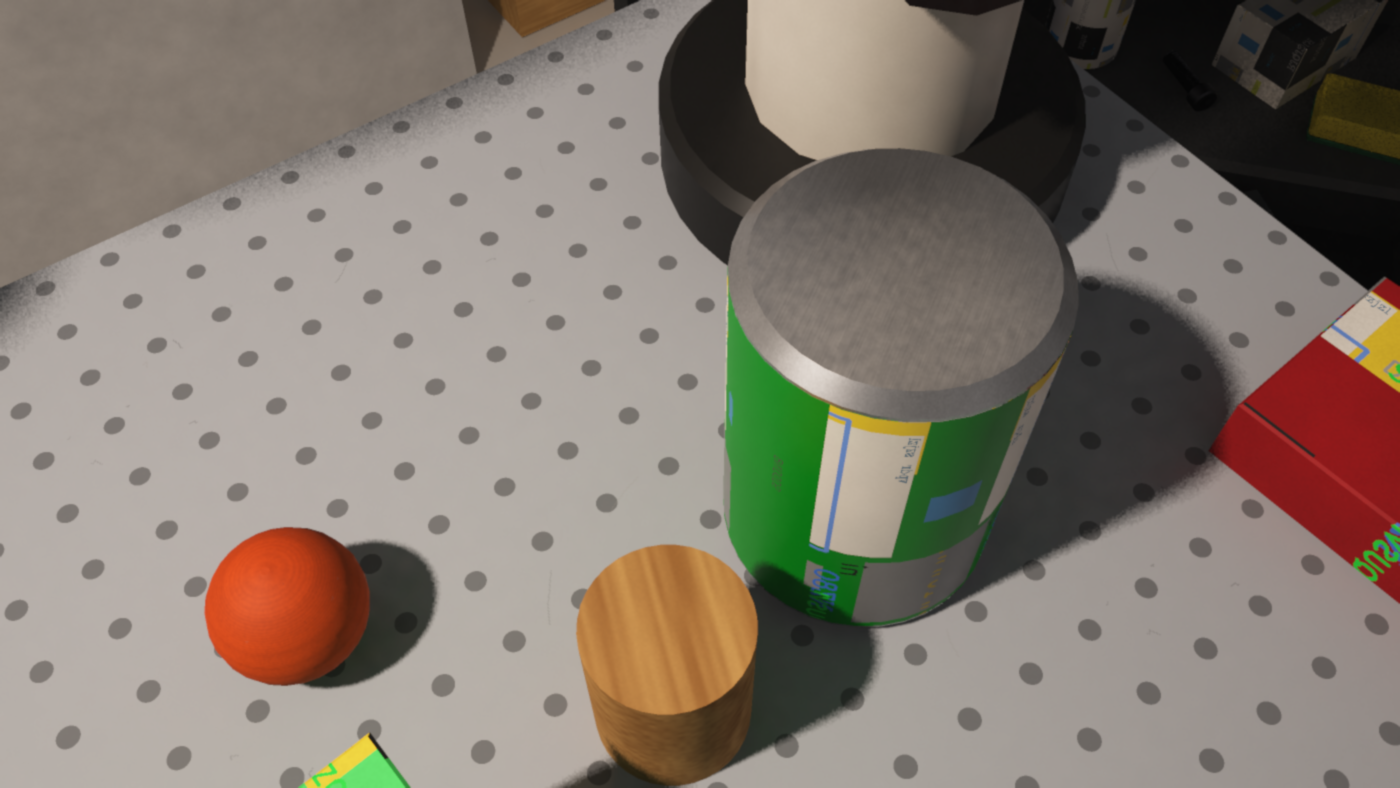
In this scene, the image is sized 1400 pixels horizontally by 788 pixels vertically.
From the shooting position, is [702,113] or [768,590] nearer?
[768,590]

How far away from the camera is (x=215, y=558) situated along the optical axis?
1.115 feet

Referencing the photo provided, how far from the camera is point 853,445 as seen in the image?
0.25 meters

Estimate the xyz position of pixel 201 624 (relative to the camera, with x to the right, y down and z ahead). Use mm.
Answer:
(-135, 62, 329)

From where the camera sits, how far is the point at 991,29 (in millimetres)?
338

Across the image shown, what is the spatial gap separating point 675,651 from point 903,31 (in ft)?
0.58

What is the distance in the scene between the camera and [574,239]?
0.40m

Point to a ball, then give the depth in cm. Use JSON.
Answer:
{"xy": [287, 606], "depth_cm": 29.1}

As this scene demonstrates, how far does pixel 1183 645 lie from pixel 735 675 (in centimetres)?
13.4

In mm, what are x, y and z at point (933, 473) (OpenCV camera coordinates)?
(49, 17, 256)

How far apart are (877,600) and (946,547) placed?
27mm

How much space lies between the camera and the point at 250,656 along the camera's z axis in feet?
0.96

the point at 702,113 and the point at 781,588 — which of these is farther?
the point at 702,113

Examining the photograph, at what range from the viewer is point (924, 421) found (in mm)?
239

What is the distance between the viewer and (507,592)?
1.094 ft

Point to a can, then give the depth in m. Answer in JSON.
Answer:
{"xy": [884, 376], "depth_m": 0.239}

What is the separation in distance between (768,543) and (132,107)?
1.29 meters

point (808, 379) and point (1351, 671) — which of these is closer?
point (808, 379)

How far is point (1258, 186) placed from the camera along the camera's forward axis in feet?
4.69
